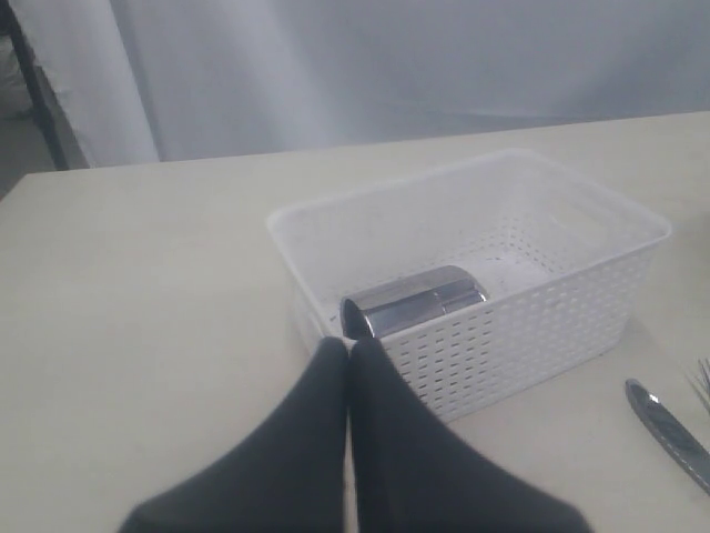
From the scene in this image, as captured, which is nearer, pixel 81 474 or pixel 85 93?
pixel 81 474

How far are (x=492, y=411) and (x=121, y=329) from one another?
27.4 cm

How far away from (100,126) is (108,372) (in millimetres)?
441

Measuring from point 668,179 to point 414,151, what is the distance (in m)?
0.27

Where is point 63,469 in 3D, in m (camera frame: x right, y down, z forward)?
(-0.165, 0.130, 0.316)

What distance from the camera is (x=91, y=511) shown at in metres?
0.29

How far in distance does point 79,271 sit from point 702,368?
19.00 inches

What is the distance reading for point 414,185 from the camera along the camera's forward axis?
1.321 ft

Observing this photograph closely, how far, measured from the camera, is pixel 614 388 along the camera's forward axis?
1.125 ft

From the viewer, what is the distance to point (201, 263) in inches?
18.93

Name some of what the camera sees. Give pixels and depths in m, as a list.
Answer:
- cup (427, 301): 0.356 m

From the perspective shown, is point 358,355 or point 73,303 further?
point 73,303

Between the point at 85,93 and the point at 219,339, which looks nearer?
the point at 219,339

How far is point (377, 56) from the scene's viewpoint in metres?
0.75

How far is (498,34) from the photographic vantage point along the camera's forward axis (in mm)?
755

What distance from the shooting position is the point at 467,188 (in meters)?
0.43

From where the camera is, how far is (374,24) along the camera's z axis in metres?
0.72

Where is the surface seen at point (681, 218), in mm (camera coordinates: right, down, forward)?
(298, -21, 500)
